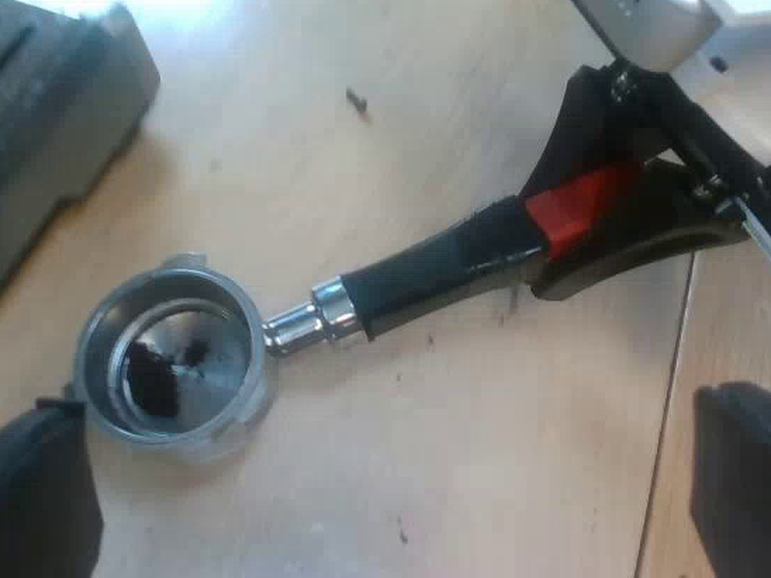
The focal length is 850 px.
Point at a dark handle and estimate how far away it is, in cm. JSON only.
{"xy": [487, 253], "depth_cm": 29.3}
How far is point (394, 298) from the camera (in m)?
0.29
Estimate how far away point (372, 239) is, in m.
0.37
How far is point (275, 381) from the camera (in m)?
0.32
